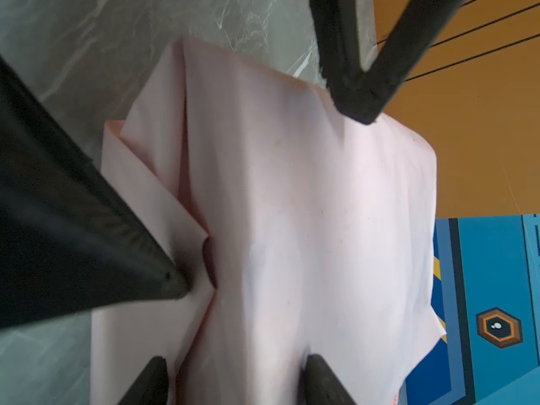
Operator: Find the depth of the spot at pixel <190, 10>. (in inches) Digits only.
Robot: 6.7
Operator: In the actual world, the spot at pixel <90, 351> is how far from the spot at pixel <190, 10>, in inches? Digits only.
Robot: 7.0
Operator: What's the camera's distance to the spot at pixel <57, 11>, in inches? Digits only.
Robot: 4.3
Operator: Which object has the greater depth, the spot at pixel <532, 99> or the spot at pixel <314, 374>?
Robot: spot at pixel <532, 99>
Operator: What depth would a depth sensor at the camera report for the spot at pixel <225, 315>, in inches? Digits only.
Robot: 2.9
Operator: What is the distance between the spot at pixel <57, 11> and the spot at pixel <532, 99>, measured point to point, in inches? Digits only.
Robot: 19.9
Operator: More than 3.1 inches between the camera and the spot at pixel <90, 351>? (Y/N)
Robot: Y.
